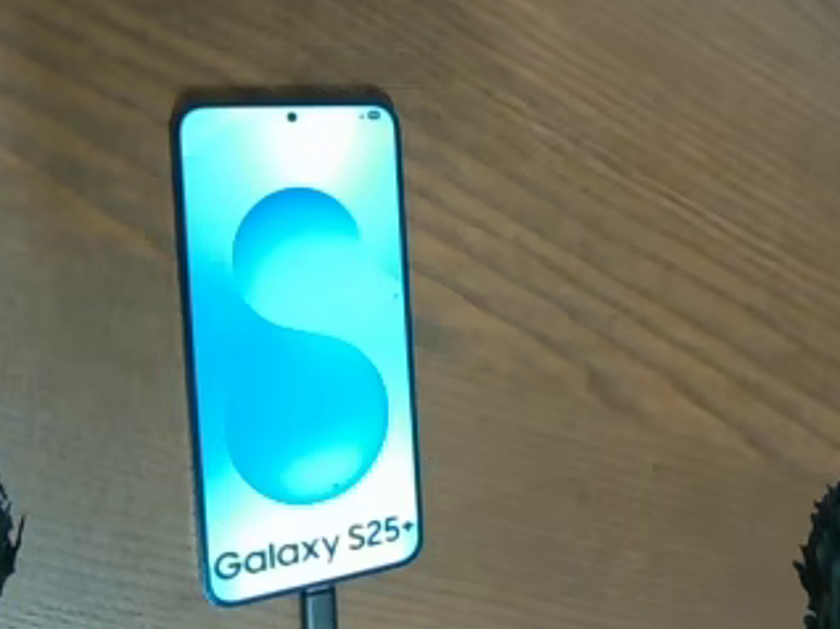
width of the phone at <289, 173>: 0.073 meters
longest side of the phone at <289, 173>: 0.158 meters
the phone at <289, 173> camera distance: 0.273 meters
